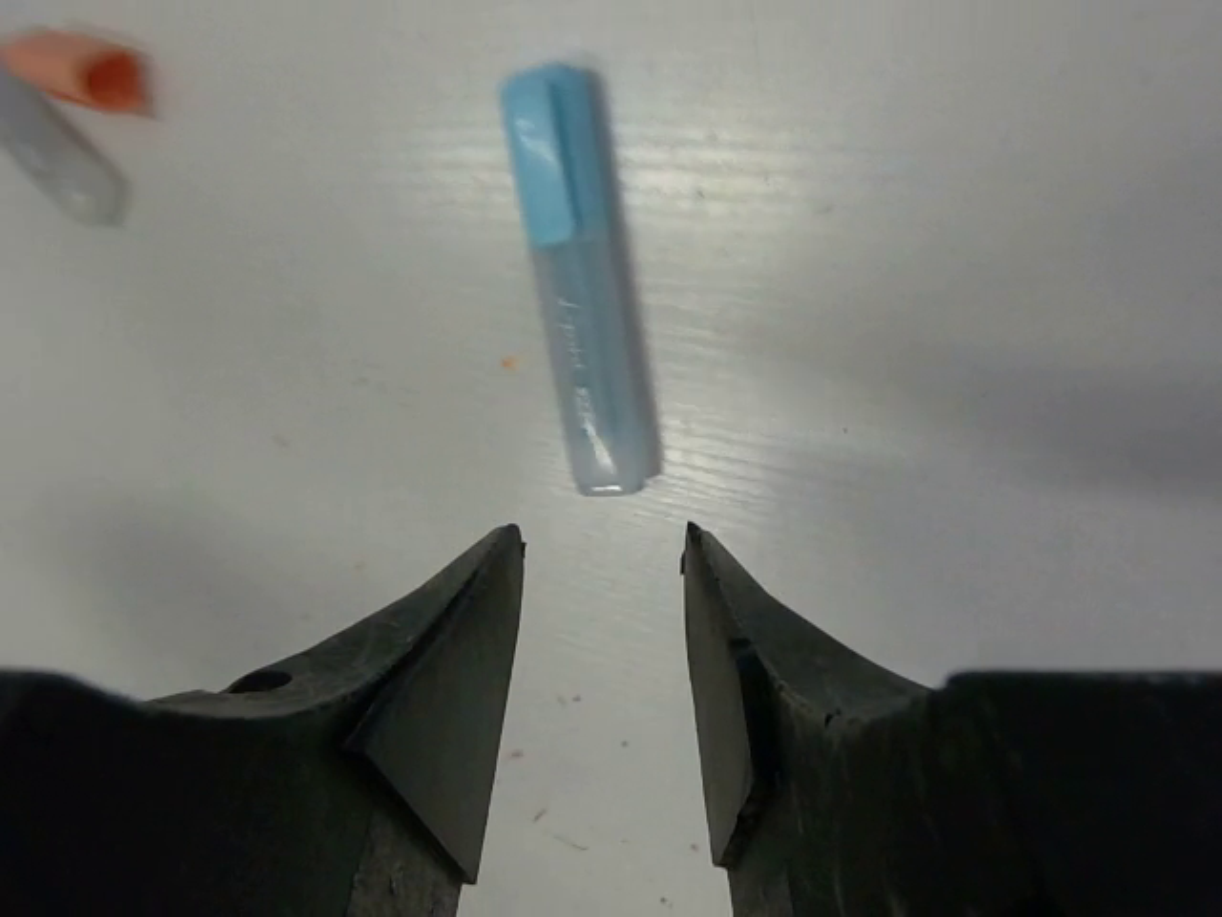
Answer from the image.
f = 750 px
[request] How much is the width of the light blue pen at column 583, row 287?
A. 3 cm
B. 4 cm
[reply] A.
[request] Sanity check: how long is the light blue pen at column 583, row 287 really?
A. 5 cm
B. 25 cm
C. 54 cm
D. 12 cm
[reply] D.
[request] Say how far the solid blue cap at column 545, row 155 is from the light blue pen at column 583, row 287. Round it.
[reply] 3 cm.
